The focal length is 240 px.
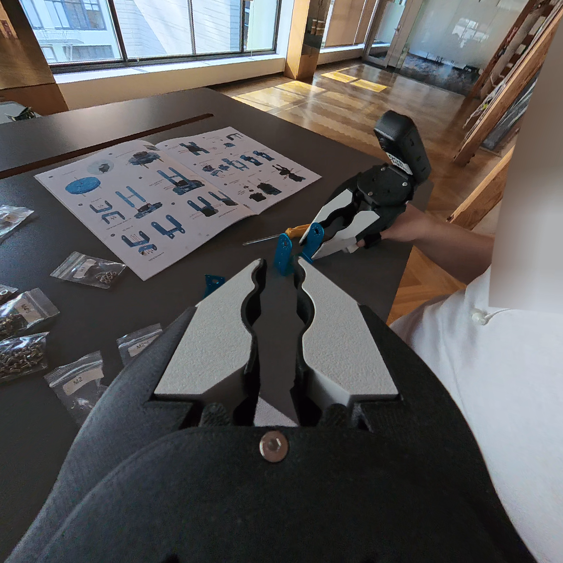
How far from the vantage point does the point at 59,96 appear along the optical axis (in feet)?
7.137

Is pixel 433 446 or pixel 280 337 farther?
pixel 280 337

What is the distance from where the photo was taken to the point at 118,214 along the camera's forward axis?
34.5 centimetres

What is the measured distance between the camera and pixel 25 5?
7.159ft

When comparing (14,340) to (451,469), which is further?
(14,340)

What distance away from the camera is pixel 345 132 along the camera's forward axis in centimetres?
371.5

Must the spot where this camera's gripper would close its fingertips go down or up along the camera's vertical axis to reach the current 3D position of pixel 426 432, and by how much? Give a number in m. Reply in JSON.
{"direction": "down", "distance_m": 0.050}

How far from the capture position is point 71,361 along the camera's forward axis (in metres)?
0.221

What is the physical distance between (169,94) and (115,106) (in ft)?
0.557

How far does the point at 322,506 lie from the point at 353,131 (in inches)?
180.92

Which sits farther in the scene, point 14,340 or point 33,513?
point 14,340

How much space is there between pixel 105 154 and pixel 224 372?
516 mm

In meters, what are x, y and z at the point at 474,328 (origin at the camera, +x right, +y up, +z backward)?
(0.189, -0.046, -0.232)

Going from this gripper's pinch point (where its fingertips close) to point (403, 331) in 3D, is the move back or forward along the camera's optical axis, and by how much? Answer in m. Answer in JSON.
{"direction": "forward", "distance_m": 0.177}

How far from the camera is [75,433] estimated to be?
0.625ft

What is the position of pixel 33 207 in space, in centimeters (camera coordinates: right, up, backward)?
(-34.4, 10.3, -32.9)

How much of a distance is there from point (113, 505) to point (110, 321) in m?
0.258

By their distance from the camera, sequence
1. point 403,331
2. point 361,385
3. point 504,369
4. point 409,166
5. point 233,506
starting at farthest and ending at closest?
point 403,331 → point 409,166 → point 504,369 → point 361,385 → point 233,506

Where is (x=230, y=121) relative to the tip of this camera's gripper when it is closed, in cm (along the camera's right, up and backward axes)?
(-13.4, 40.4, -46.7)

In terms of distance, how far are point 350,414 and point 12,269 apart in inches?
15.15

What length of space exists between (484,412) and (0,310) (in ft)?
1.496

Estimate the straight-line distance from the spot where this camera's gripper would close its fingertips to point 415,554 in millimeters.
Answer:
131

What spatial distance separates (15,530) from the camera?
0.156 meters

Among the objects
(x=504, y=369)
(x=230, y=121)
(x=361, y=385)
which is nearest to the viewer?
(x=361, y=385)

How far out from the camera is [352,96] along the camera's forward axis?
4998mm

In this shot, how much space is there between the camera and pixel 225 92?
3843 mm

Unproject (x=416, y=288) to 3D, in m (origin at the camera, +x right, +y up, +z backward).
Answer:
(1.087, -0.060, -1.901)
